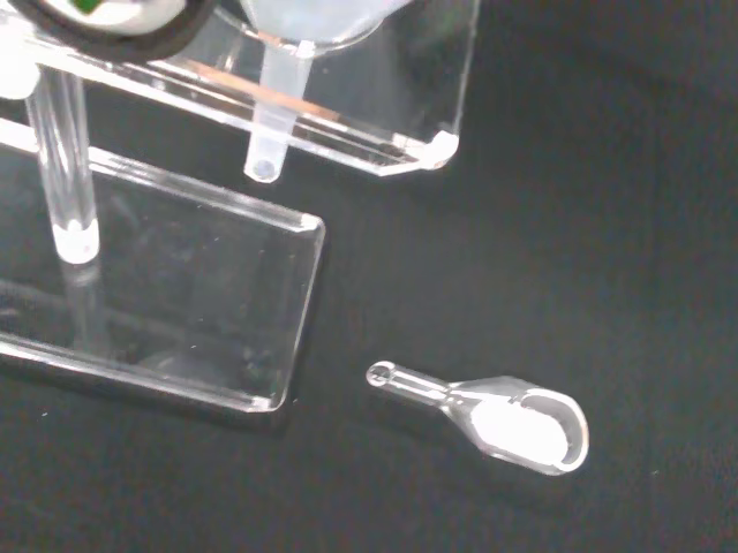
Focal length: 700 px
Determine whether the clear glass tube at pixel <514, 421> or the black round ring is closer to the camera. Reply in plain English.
The black round ring is closest.
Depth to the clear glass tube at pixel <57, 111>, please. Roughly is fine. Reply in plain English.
Close to 8 inches.
